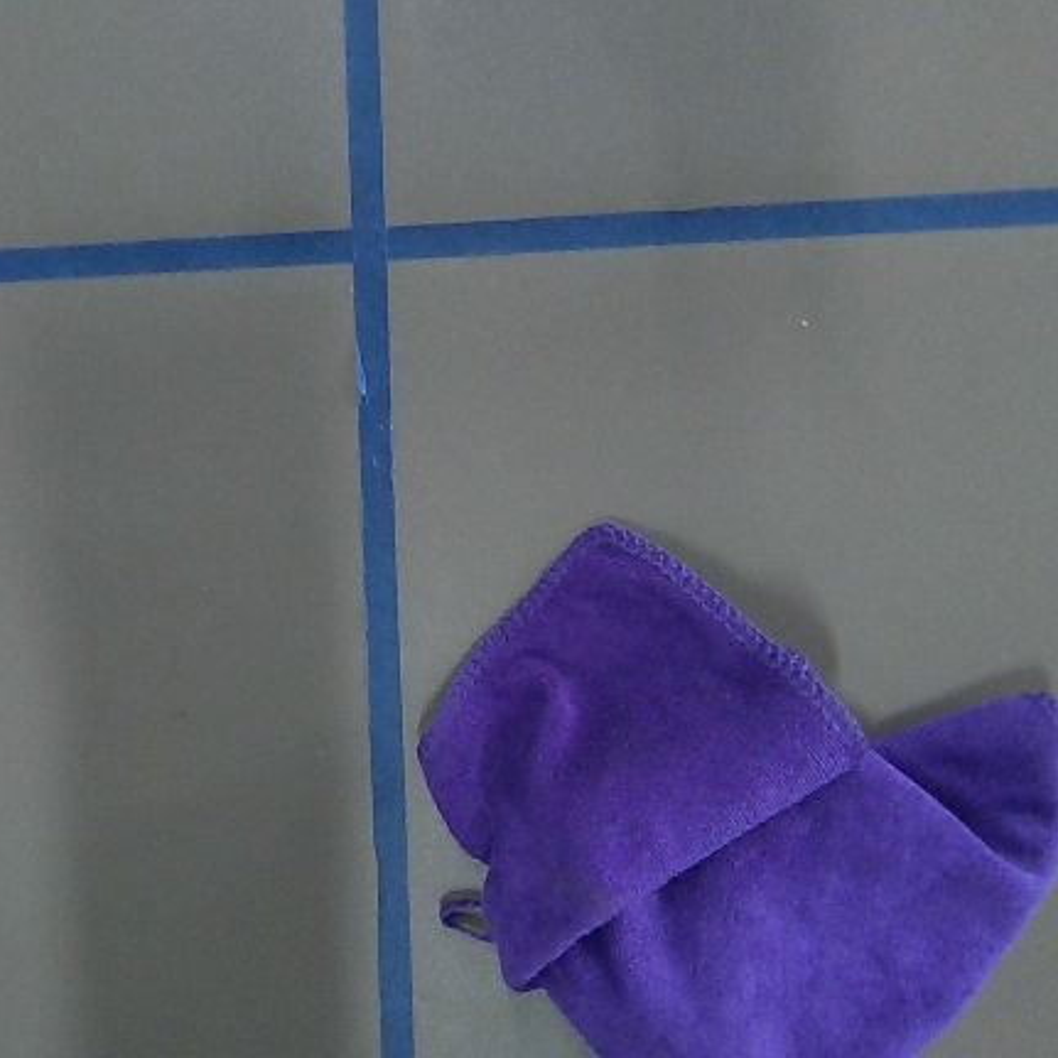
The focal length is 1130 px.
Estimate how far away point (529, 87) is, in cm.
32.6
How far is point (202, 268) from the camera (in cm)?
33.8
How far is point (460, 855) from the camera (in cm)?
34.1
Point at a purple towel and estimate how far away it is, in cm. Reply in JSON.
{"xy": [732, 880], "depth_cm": 31.3}
